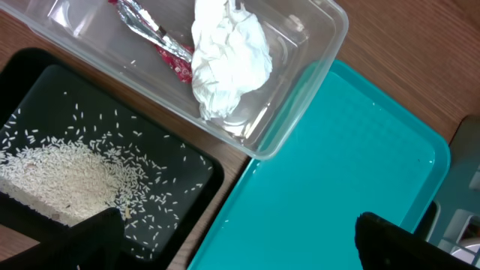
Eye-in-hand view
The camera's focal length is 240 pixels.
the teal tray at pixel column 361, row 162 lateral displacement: right 19.3 centimetres
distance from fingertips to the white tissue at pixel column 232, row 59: 23.5 centimetres
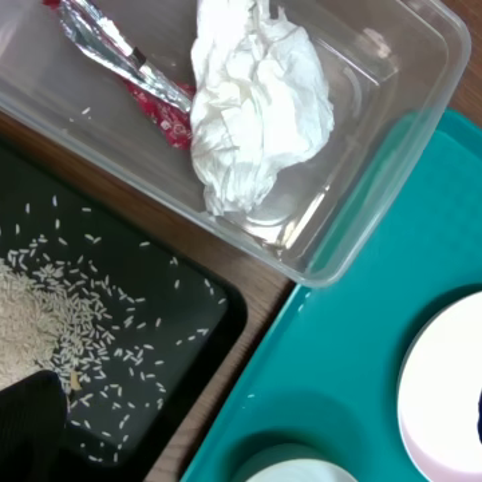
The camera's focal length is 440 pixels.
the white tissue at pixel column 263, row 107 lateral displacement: left 0.8 centimetres
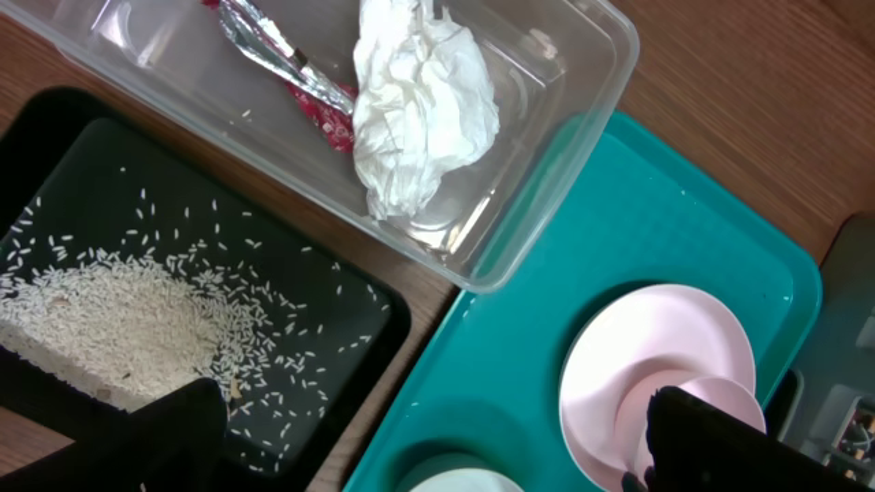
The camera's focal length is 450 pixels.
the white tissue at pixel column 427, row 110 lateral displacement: left 0.8 centimetres
